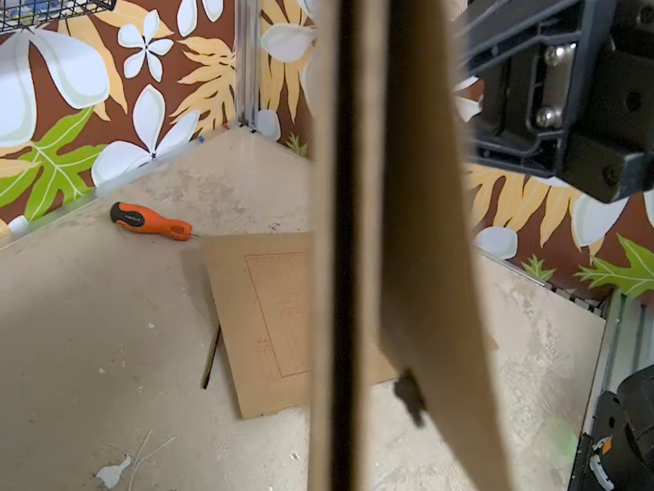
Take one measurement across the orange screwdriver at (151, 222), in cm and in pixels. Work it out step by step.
Physical size ~ 11.1 cm
Endpoints: (110, 212), (192, 232)
Size in pixels = sqrt((192 - 110)**2 + (232 - 212)**2) = 84 px
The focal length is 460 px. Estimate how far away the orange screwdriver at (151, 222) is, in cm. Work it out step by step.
Depth = focal length * physical size / size in pixels = 460 * 11.1 / 84 = 60.8 cm
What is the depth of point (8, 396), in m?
0.46
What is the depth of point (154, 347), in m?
0.52
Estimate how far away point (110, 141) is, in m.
0.71
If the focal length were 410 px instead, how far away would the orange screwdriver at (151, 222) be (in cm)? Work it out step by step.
Depth = focal length * physical size / size in pixels = 410 * 11.1 / 84 = 54.2 cm
